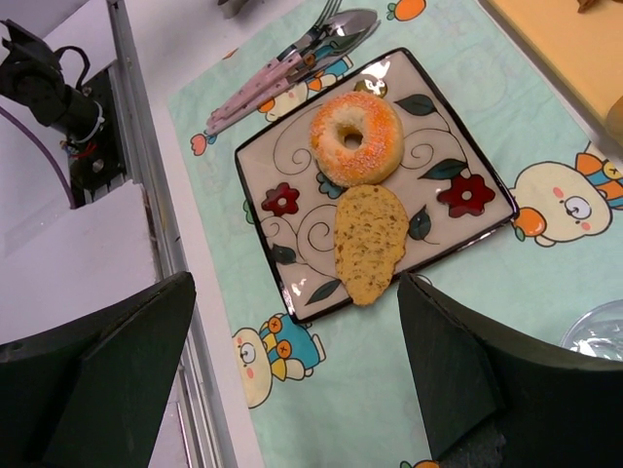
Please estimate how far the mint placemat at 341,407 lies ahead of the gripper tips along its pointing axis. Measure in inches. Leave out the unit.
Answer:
0.5
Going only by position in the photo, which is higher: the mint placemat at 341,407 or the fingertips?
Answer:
The fingertips
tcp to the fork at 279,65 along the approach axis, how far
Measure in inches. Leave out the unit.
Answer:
13.8
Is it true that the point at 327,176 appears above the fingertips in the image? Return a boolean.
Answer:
True
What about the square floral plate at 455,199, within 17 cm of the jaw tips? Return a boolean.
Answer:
False
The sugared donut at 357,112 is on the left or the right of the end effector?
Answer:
right
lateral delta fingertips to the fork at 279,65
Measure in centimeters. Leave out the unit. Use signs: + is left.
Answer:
3.3
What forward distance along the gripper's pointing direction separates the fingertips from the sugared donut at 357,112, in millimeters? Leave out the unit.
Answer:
224
